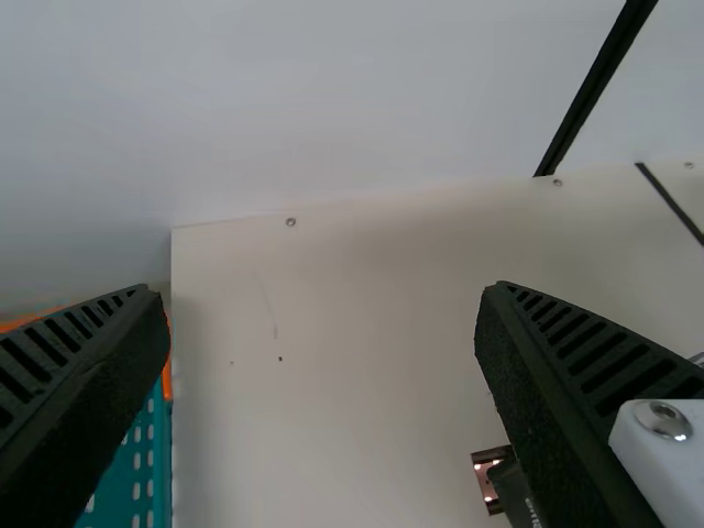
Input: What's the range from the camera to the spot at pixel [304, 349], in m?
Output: The spot at pixel [304, 349] has a depth from the camera of 0.529 m.
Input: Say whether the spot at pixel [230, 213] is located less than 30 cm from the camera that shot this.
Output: nope
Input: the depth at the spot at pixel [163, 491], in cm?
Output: From the lens, the spot at pixel [163, 491] is about 39.0 cm away.
